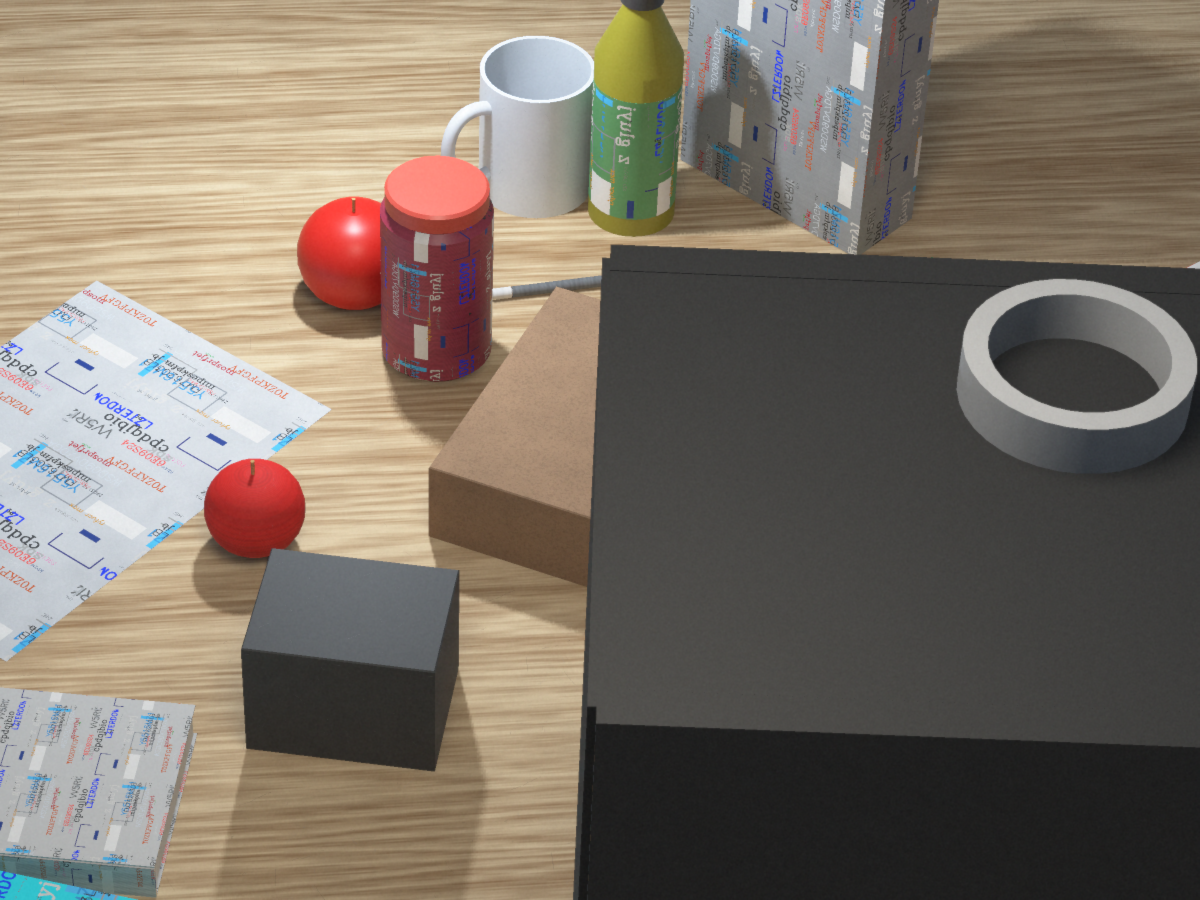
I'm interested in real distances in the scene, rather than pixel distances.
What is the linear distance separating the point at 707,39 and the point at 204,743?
2.149 ft

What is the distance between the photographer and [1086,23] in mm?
2487

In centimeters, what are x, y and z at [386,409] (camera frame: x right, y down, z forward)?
(-13.9, -2.6, 212.3)

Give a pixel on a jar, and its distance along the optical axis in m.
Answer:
(436, 268), 2.074 m

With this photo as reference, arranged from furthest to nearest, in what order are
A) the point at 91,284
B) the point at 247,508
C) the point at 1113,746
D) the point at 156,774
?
the point at 91,284 → the point at 247,508 → the point at 156,774 → the point at 1113,746

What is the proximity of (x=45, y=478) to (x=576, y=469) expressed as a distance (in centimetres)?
34.3

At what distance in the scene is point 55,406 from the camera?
6.933ft

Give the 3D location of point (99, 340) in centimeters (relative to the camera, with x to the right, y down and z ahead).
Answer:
(-33.3, -7.3, 216.4)

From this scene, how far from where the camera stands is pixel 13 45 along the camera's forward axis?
241.5 centimetres

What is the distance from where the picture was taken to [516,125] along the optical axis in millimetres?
2231

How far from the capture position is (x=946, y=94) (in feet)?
7.908

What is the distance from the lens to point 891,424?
1338 mm

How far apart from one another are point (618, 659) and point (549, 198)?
1.071 metres

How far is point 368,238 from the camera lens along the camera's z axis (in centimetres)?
215.1

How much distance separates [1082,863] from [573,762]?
0.675 meters

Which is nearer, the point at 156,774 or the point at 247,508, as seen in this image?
the point at 156,774

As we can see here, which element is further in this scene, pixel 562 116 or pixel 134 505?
pixel 562 116

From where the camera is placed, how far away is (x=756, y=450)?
132.3cm
